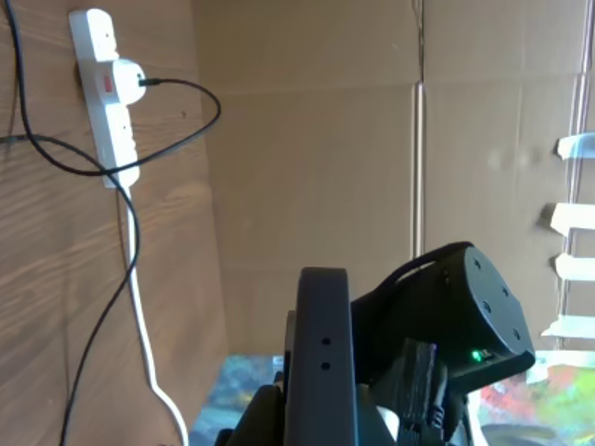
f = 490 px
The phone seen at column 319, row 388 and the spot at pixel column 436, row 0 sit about 94.6 cm from each other.
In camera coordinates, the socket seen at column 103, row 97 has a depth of 56.1 cm.
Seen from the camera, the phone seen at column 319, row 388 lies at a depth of 7.9 cm.
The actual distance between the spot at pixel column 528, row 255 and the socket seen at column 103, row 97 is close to 83.7 cm.
